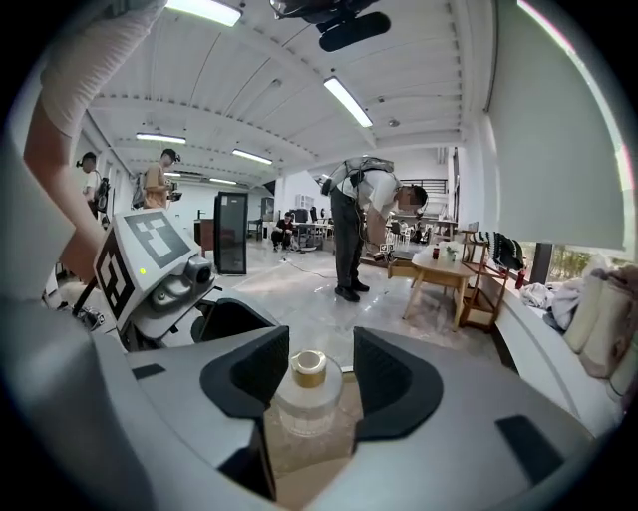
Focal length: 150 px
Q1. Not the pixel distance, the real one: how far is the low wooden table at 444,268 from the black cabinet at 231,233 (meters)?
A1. 2.30 m

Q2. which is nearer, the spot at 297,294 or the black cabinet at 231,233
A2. The spot at 297,294

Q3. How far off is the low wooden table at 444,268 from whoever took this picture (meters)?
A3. 0.95 m

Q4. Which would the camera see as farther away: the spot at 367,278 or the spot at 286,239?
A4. The spot at 286,239

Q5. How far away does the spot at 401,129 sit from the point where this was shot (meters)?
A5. 2.48 m

